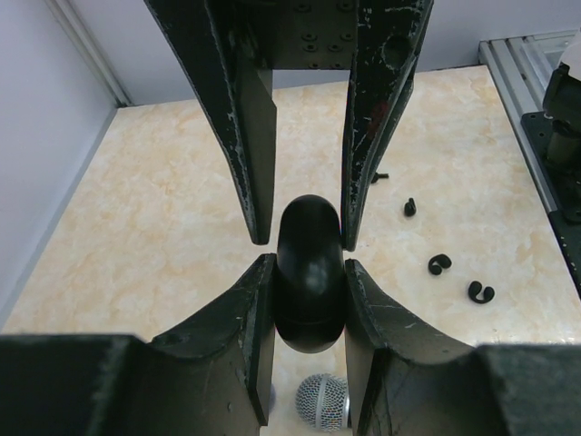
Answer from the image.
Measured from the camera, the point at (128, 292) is 20.6 inches away.
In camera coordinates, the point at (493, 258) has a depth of 17.6 inches.
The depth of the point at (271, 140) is 6.5 inches.
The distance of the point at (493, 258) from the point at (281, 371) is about 10.8 inches.
